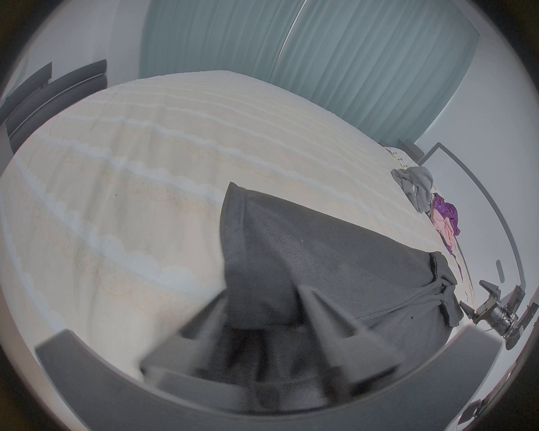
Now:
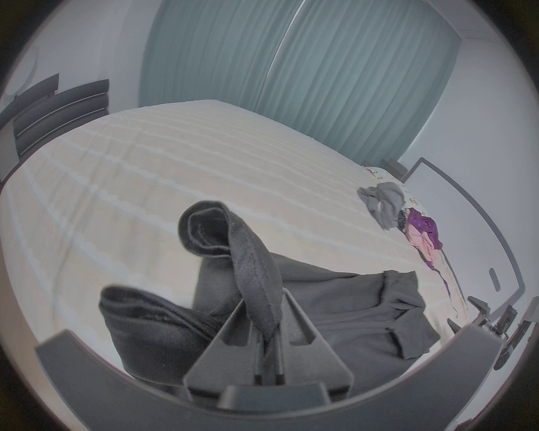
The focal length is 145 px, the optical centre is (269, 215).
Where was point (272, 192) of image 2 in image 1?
[340, 169]
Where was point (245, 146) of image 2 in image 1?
[290, 117]
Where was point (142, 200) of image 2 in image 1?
[209, 173]
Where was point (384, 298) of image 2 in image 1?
[437, 275]
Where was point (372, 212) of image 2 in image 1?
[408, 195]
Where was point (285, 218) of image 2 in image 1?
[361, 199]
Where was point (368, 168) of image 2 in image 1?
[386, 148]
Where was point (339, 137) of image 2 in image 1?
[358, 114]
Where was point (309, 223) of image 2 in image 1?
[376, 204]
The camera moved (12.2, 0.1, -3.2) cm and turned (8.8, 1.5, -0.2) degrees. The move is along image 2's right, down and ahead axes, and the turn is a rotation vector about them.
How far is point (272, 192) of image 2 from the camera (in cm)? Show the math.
In image 1: (340, 169)
Lens distortion: too large to triangulate
Depth: about 30.1 cm
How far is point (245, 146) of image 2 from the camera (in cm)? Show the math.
In image 1: (290, 117)
Lens distortion: too large to triangulate
Depth: about 41.9 cm
